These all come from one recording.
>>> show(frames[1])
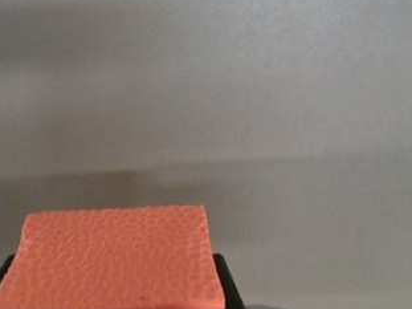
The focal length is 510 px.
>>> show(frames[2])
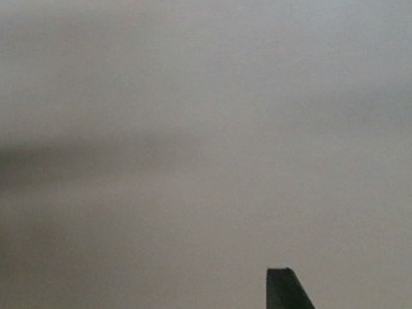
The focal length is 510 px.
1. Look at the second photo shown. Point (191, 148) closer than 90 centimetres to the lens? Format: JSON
{"result": true}
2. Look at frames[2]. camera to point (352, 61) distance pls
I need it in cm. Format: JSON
{"result_cm": 37.8}
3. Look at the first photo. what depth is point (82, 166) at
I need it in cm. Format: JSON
{"result_cm": 22.3}
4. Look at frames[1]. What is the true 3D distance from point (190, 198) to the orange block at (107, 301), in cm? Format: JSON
{"result_cm": 11.2}
